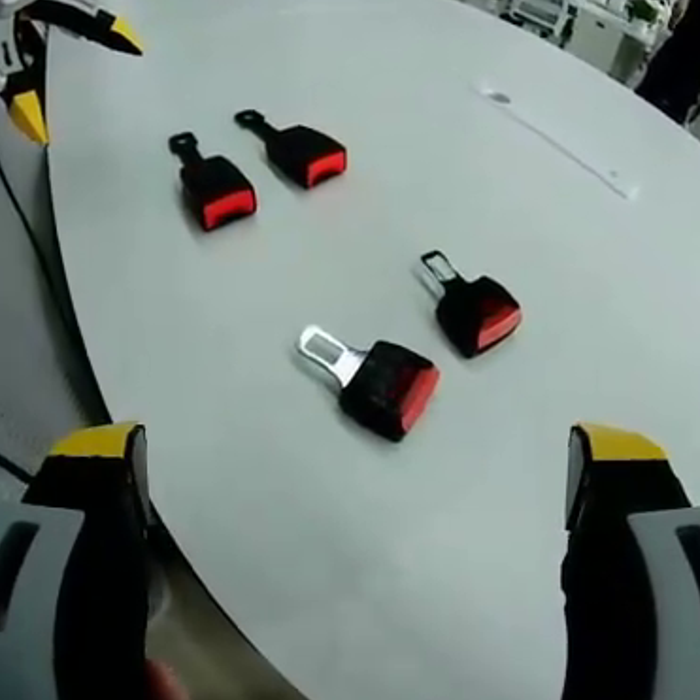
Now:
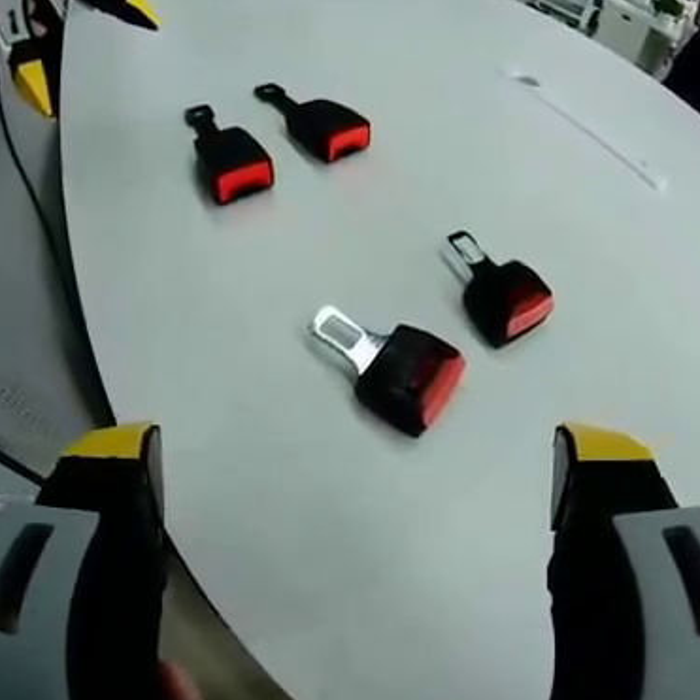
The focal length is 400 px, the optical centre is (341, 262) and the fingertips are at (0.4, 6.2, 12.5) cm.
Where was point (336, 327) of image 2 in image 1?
[320, 344]
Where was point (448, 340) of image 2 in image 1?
[422, 353]
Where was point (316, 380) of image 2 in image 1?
[302, 393]
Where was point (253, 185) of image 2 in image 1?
[237, 212]
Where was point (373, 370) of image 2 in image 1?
[355, 383]
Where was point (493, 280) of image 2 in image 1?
[463, 296]
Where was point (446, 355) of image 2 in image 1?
[421, 367]
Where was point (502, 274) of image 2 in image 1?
[472, 290]
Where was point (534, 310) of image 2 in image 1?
[503, 322]
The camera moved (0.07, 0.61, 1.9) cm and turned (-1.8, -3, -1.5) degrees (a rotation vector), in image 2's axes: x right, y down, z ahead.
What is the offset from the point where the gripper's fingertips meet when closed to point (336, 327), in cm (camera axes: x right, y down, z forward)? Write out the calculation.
In image 1: (320, 344)
Lens distortion: small
Without the rotation = (320, 344) rotated by (1.8, 3, 1.5) degrees = (339, 331)
Disparity in y = 331 - 327 = 4 px, too small to triangulate
Depth: about 24.2 cm
Right of the camera = (x - centre x) * depth / focal length = (336 - 341) * 24.2 / 400 = -0.3 cm
Down from the camera = (y - centre y) * depth / focal length = (327 - 262) * 24.2 / 400 = 3.9 cm
From the fingertips = (right, down, depth) - fingertips = (-0.3, 3.9, 24.2) - (0.4, 6.2, 12.5) = (-0.7, -2.3, 11.7) cm
Is that point where the fingertips would close? no
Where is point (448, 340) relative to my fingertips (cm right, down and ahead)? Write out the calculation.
In image 1: (422, 353)
Lens distortion: small
Without the rotation = (422, 353) rotated by (1.8, 3, 1.5) degrees = (441, 343)
Disparity in x = 441 - 448 = -7 px, too small to triangulate
Depth: about 24.4 cm
Right of the camera: about 6.7 cm
Down from the camera: about 5.0 cm
From the fingertips = (right, down, depth) - fingertips = (6.7, 5.0, 24.4) - (0.4, 6.2, 12.5) = (6.3, -1.2, 11.9) cm
Is that point where the fingertips would close? no
